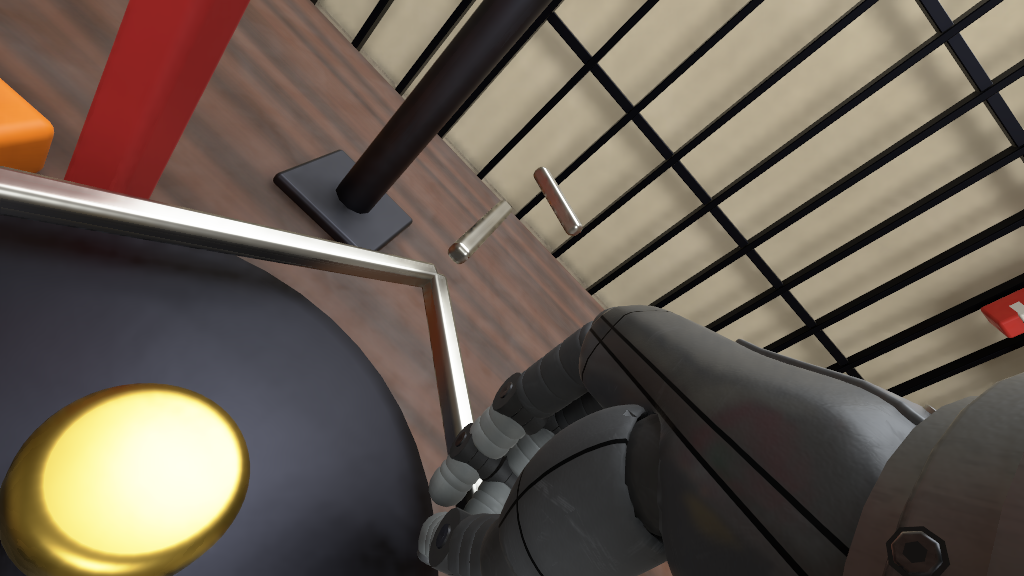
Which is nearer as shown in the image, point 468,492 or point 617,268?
point 468,492

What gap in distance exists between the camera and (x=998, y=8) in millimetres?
1279

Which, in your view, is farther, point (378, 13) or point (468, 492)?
point (378, 13)

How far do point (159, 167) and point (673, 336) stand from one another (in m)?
0.229

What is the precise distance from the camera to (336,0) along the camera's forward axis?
5.438 ft

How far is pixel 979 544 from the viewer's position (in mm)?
34

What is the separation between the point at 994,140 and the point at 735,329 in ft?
3.035

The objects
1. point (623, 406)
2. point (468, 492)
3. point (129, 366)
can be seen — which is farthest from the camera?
point (468, 492)

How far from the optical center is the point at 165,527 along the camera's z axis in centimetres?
8.3

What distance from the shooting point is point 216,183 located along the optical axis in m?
0.357

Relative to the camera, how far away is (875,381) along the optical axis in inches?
72.13

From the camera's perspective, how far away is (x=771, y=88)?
1480 millimetres

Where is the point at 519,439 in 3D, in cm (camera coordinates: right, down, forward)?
(0.2, 4.8, 15.2)

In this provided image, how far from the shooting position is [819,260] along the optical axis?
1589 millimetres

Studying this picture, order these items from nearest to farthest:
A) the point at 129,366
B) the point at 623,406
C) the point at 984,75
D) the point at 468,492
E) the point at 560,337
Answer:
the point at 623,406, the point at 129,366, the point at 468,492, the point at 560,337, the point at 984,75

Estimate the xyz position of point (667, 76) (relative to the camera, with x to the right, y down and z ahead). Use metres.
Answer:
(0.461, -0.627, 1.431)

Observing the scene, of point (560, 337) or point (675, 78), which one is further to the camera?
point (675, 78)

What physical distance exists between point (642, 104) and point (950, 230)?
1073mm

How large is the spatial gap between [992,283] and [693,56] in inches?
49.42

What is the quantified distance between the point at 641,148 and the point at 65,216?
5.530 feet

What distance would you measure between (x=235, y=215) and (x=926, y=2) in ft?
5.469

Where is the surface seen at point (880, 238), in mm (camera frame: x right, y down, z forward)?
(1222, -164, 1601)

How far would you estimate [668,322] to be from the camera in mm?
98
